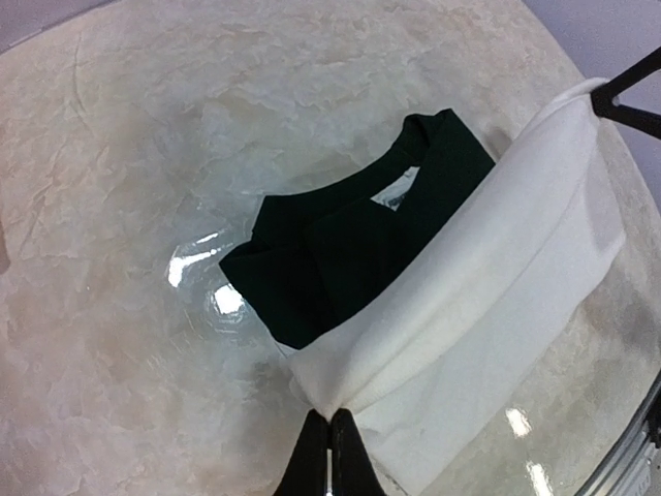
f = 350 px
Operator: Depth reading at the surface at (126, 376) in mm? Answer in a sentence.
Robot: The camera is 201 mm from the surface at (126, 376).
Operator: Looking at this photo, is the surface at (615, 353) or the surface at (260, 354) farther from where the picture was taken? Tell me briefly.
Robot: Probably the surface at (615, 353).
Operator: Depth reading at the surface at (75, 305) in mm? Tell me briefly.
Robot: Depth: 204 mm.
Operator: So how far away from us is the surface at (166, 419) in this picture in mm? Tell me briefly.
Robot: 200 mm or so.
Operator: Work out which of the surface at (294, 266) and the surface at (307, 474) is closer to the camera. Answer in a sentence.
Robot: The surface at (307, 474) is nearer the lens.
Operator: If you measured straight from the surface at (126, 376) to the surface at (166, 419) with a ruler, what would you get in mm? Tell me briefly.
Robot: About 40 mm, straight-line.
